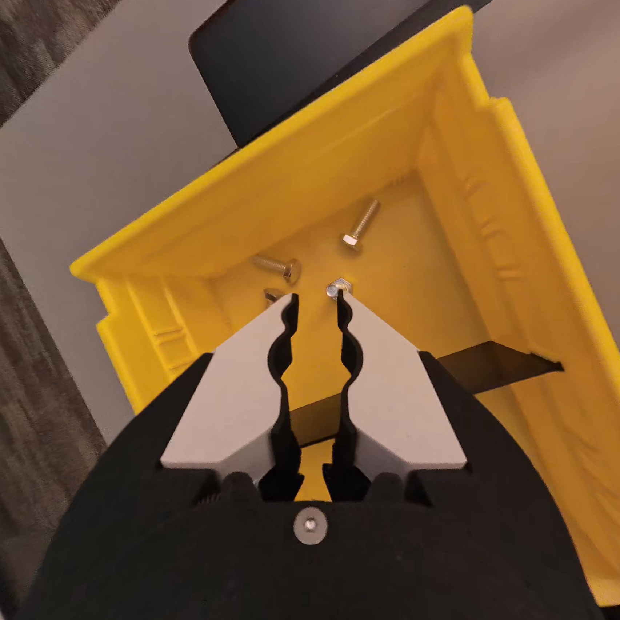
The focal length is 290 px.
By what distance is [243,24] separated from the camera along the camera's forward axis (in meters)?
0.233

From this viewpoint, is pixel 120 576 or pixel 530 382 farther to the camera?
pixel 530 382

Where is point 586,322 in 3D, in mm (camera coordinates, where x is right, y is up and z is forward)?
(101, -5, 103)

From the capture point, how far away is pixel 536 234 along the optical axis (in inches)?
4.34

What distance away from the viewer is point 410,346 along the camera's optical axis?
0.314ft

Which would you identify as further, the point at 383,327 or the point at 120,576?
the point at 383,327

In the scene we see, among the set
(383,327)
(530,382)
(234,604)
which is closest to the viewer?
(234,604)

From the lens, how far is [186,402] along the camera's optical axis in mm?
78

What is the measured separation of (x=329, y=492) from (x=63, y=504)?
73.49 inches

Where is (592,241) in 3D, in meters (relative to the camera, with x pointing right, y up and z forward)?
(0.180, 0.043, 0.182)

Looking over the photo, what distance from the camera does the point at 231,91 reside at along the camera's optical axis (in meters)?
0.240

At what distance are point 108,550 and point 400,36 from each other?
0.290m

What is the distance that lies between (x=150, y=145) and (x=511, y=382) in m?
0.318

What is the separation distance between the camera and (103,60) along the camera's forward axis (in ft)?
0.885

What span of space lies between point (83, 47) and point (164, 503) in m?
0.382

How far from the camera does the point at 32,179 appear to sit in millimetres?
303

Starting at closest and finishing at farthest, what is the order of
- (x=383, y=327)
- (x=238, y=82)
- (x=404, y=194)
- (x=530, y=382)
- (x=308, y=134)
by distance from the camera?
(x=383, y=327) → (x=308, y=134) → (x=530, y=382) → (x=404, y=194) → (x=238, y=82)

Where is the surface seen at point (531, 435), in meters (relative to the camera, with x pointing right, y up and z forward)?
(0.156, -0.088, 0.195)

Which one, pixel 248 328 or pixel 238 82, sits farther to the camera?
pixel 238 82

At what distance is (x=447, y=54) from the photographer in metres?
0.117

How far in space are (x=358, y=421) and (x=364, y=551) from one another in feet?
0.093

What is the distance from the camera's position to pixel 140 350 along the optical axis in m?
0.175

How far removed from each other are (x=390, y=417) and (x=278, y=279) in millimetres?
182
